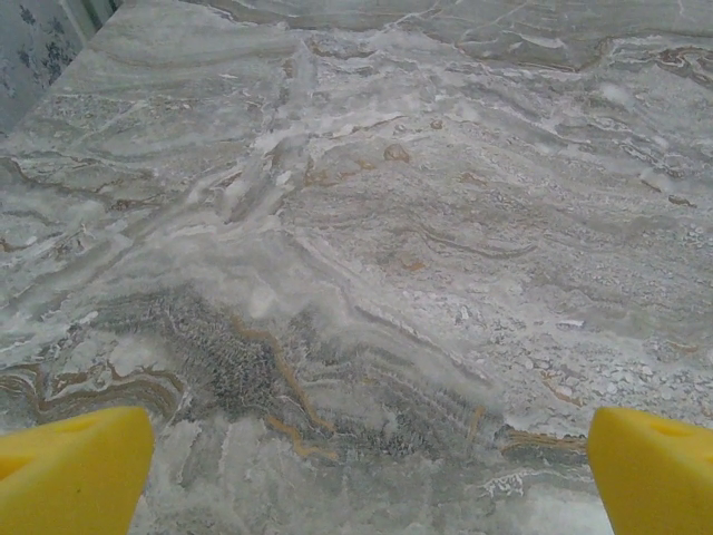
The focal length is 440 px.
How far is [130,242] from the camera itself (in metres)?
0.204

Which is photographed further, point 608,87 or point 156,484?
point 608,87

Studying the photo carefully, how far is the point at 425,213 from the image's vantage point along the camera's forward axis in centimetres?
20.7

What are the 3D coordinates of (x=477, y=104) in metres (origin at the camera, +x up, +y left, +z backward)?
(0.097, -0.068, -0.257)

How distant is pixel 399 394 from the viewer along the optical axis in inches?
6.15

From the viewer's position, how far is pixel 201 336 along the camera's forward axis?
0.173m

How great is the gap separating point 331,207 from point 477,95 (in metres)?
0.123

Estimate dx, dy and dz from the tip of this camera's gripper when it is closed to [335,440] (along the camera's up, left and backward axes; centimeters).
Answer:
(-2.3, 1.0, -5.5)

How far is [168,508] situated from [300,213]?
5.11 inches

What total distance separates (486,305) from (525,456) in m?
0.058

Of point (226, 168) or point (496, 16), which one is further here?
point (496, 16)

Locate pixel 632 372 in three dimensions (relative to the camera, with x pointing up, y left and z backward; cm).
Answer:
(-3.8, -9.8, -15.7)

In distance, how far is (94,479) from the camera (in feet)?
0.250

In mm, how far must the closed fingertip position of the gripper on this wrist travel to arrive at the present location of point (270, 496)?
67

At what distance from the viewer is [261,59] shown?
0.980 feet

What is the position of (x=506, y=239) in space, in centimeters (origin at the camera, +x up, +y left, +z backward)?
(1.3, -6.5, -19.6)

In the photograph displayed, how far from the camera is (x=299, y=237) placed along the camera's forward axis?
0.661 feet

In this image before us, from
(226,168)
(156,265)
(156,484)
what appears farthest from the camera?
(226,168)

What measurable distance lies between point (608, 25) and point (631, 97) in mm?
90

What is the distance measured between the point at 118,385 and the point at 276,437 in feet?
0.214

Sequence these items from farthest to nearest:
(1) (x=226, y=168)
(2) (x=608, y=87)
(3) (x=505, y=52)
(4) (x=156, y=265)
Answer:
1. (3) (x=505, y=52)
2. (2) (x=608, y=87)
3. (1) (x=226, y=168)
4. (4) (x=156, y=265)

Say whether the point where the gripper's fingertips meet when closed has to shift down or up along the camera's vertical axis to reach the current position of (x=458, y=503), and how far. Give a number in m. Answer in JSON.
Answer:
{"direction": "down", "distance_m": 0.038}

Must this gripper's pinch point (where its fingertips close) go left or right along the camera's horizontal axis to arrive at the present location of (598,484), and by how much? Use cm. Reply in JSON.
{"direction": "right", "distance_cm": 4.8}

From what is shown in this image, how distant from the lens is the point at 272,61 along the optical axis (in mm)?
296

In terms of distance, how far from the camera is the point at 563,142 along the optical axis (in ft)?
0.767

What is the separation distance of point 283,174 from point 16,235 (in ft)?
0.437

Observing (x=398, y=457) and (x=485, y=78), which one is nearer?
(x=398, y=457)
